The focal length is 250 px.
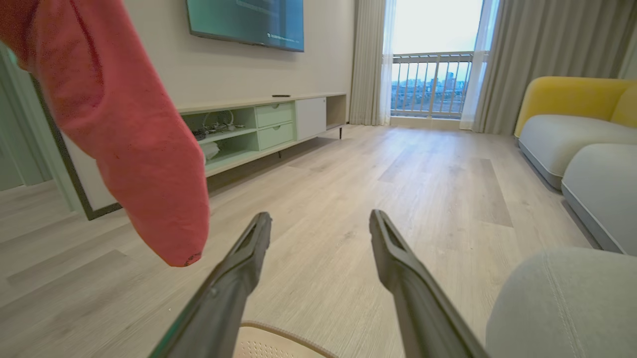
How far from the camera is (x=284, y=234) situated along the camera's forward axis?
1061 mm

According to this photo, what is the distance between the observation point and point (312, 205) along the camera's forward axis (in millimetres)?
1319

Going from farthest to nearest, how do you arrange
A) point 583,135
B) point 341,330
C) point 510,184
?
point 510,184 > point 583,135 > point 341,330

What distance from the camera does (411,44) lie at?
3.250m

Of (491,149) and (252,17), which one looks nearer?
(252,17)

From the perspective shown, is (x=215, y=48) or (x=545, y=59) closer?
(x=215, y=48)

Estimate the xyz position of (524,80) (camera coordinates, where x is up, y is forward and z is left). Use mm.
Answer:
(1106, 2698, -2306)

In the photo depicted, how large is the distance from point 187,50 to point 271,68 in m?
0.773

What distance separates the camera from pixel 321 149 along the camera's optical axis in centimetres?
238.7

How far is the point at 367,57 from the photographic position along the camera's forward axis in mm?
3369

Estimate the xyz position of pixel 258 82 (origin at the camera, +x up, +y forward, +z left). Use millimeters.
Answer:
(769, 1956, 474)

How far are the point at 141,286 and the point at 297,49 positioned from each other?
209.6cm

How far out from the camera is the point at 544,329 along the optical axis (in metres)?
0.293

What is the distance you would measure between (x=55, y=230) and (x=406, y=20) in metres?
3.913

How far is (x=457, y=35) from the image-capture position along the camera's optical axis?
2.989 meters

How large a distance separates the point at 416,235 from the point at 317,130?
139.3cm

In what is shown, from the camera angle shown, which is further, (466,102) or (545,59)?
(466,102)

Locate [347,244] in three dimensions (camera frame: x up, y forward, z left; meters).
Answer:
(-0.264, 0.993, -0.115)

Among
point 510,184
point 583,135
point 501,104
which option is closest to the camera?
point 583,135

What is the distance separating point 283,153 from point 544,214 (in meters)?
1.830

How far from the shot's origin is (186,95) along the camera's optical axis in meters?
1.464

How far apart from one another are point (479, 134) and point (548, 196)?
1851 millimetres

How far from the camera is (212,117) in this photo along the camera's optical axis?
58.28 inches
